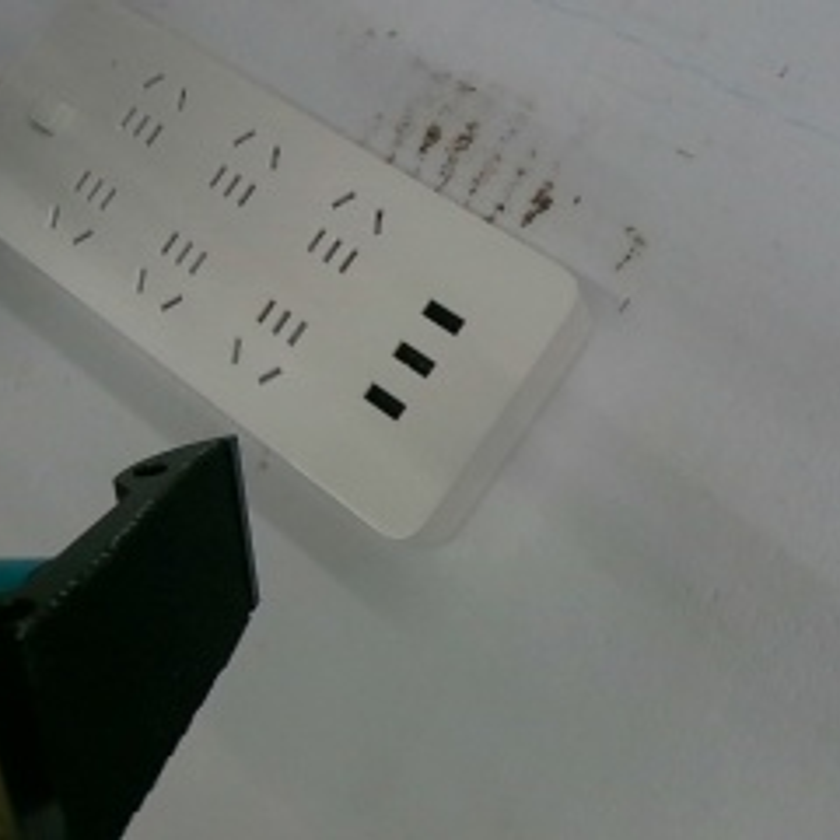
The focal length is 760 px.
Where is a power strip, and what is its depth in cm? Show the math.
Location: (351, 313)
Endpoints: (177, 372), (349, 143)
Apparent span = √((349 - 177)² + (372 - 143)²) = 286 px
True span ≈ 8.4 cm
Distance = focal length × true span / apparent span = 760 × 8.4 / 286 = 22.3 cm
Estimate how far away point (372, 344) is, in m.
0.210
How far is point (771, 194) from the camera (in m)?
0.224
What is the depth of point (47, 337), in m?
0.268
